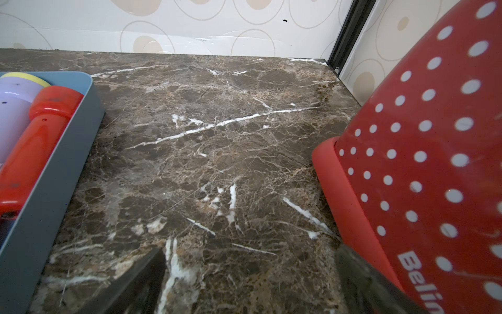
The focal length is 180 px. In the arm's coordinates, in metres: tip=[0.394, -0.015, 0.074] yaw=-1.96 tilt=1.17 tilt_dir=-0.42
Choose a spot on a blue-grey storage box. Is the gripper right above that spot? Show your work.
Blue-grey storage box: at (47, 204)
Spot straight below the gripper: (244, 276)
Error right in the picture ~ -0.153 m
Error up in the picture ~ 0.036 m
Picture right, in the arm's axes = (cos(yaw), sin(yaw)) = (cos(-1.96), sin(-1.96)) = (-0.379, -0.925)
Picture up, in the arm's axes = (-sin(yaw), cos(yaw)) = (0.925, -0.379)
Move = error right * picture right + error up * picture up = -0.153 * (-0.379, -0.925) + 0.036 * (0.925, -0.379) = (0.091, 0.128) m
Goal = tip + move = (0.394, -0.015) + (0.091, 0.128) = (0.485, 0.113) m
Distance to move = sqrt(0.091**2 + 0.128**2) = 0.157 m
Lined up (within 0.02 m)? 0.157 >= 0.02, so no
